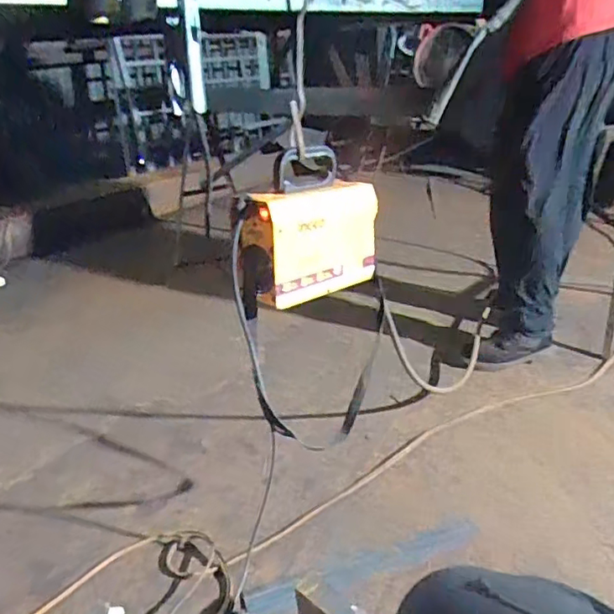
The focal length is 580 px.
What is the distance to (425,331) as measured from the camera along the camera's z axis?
2.02 metres

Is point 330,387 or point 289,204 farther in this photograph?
point 330,387

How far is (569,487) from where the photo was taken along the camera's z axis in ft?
4.19

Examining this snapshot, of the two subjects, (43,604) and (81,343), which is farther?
(81,343)

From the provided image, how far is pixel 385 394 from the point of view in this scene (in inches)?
65.46

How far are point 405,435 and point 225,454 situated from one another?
0.46 metres

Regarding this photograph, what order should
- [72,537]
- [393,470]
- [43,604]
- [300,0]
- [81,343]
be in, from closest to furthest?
[300,0], [43,604], [72,537], [393,470], [81,343]

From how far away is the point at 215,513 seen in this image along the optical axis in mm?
1276

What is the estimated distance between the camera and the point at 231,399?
169.4cm

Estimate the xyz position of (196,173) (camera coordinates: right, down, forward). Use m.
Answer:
(-0.532, -0.645, 2.790)

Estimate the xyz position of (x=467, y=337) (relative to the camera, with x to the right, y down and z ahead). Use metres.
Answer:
(0.538, 0.103, 1.939)

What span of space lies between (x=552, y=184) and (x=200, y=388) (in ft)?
4.22

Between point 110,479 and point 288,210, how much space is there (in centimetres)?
91.9

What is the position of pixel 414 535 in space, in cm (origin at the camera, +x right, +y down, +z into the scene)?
(22.1, 46.8, 118.6)

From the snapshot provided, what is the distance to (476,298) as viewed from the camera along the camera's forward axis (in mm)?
2241

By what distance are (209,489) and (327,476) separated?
277 millimetres

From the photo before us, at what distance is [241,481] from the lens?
1359mm

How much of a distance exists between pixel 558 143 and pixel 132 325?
1.55 meters

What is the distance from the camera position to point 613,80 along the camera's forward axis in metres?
1.86

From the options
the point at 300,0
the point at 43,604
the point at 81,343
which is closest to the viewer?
the point at 300,0

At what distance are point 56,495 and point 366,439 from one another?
0.78m

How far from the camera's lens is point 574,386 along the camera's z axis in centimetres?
167.6

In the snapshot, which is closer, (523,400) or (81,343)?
(523,400)
